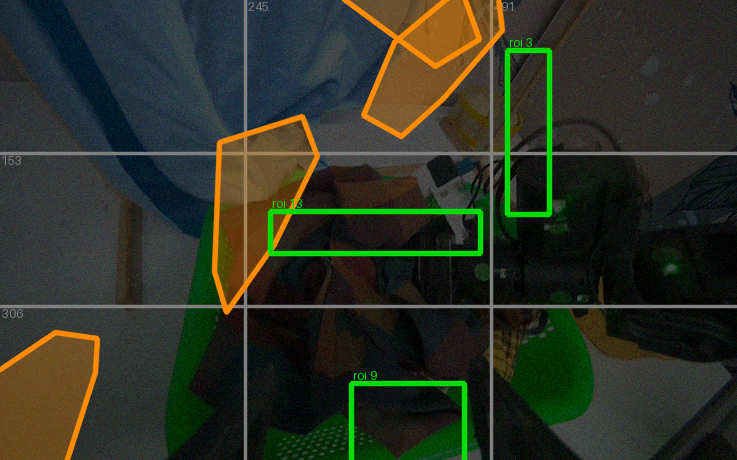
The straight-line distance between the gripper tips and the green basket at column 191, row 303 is 17 centimeters.
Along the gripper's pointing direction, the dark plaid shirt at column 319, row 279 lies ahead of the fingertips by 12 centimeters.
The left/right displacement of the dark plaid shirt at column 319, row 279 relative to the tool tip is 4 centimeters to the left.
